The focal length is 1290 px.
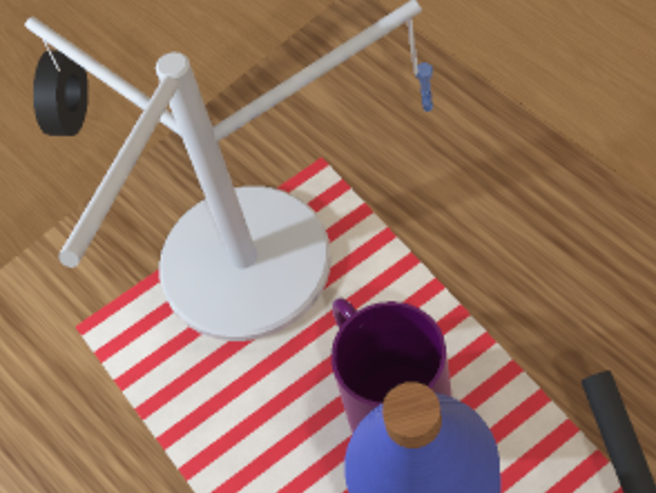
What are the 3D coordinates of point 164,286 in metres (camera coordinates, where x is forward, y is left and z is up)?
(1.072, 0.135, -0.033)

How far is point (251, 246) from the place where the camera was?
41.40 inches

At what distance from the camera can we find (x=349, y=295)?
105.9cm

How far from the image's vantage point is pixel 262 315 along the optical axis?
104.5cm

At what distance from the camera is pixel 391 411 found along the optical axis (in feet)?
2.191

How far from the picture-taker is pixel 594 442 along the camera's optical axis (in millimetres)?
971

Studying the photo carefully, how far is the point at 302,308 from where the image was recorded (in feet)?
3.430

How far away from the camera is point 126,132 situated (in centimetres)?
197.3

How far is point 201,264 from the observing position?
107.7 centimetres

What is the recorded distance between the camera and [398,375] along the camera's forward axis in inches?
39.90
